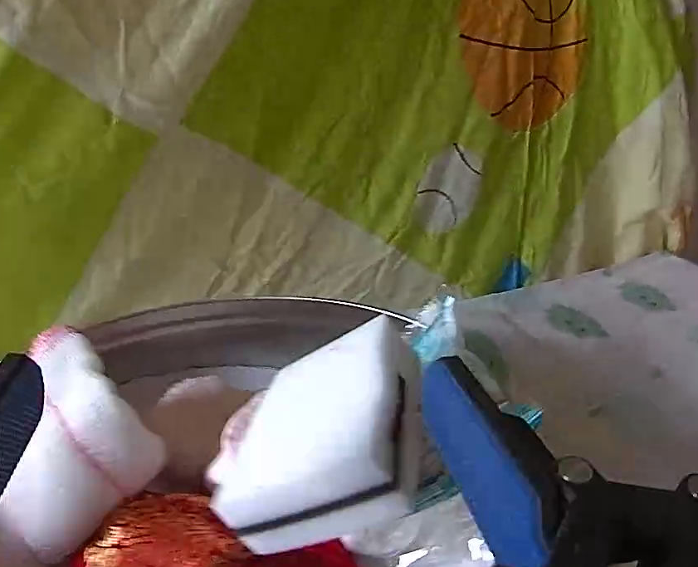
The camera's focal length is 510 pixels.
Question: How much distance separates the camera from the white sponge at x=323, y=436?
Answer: It's about 16.0 cm away.

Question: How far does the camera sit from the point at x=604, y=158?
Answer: Looks like 43.2 cm.

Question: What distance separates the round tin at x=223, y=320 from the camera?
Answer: I'd say 32.2 cm.

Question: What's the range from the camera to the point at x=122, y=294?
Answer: Approximately 37.0 cm.

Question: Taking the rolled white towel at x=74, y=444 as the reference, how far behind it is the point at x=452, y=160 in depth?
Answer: The point at x=452, y=160 sits 22.0 cm further back.

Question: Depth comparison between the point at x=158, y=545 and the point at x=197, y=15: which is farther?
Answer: The point at x=197, y=15 lies farther out.

